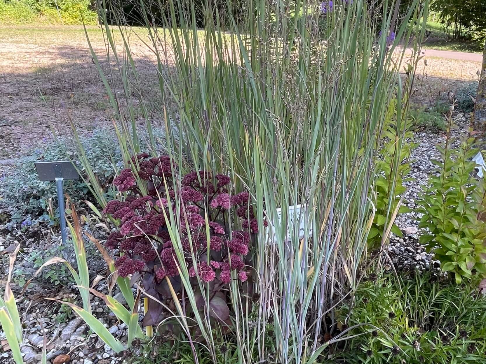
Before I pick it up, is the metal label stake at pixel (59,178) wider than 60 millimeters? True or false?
true
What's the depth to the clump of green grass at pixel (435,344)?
It's 1176 millimeters away.
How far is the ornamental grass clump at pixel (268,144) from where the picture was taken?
1095 millimeters or so.
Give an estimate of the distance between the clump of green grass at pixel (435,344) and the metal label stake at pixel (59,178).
Approximately 1283 millimeters.
